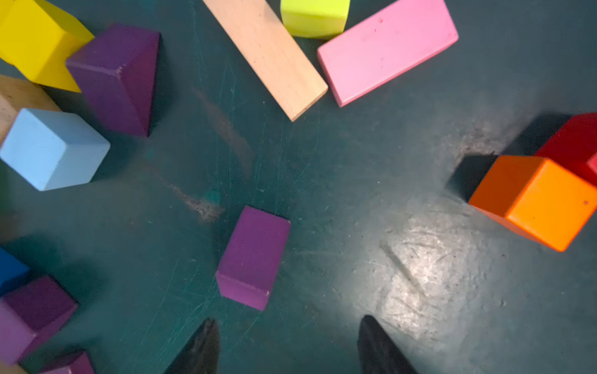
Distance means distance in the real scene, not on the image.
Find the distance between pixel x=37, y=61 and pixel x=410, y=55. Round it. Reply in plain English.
Around 18 centimetres, point to point.
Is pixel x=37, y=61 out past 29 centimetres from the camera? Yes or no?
no
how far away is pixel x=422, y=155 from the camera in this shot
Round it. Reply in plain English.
It's roughly 15 centimetres from the lens.
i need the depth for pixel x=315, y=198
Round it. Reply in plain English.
Looks like 15 centimetres.
